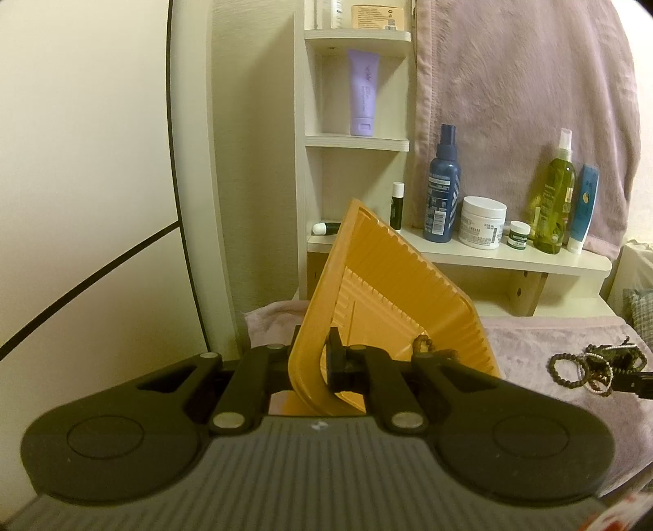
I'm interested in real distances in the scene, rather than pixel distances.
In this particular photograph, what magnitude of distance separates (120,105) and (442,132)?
396 millimetres

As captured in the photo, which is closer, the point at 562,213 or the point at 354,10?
the point at 354,10

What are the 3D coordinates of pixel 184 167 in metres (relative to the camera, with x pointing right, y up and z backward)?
(-0.202, 0.140, -0.405)

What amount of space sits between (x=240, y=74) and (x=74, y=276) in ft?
1.146

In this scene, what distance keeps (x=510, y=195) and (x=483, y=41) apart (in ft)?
0.718

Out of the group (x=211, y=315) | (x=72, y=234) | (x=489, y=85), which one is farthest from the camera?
(x=211, y=315)

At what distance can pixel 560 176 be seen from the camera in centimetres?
29.9

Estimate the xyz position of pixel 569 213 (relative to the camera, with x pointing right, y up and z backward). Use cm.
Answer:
(38.5, 7.3, -34.2)

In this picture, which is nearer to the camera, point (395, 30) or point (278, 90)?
point (395, 30)

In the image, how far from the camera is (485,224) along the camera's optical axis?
1.102ft

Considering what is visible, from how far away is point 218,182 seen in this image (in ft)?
1.472

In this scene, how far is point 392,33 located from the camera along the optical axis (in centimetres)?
24.2

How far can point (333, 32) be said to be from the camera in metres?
0.255

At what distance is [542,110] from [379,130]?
0.800 feet

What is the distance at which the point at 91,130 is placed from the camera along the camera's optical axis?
24.1cm

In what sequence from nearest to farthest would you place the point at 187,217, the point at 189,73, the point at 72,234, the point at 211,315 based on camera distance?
the point at 72,234
the point at 189,73
the point at 187,217
the point at 211,315

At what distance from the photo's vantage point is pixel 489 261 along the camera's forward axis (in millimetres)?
333

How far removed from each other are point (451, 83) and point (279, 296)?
0.439 m

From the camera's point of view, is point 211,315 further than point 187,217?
Yes

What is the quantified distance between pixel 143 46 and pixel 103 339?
0.381 m

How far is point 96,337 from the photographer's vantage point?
278 millimetres

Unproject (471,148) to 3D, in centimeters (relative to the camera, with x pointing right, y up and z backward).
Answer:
(20.1, 15.0, -34.6)

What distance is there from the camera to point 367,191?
0.418m
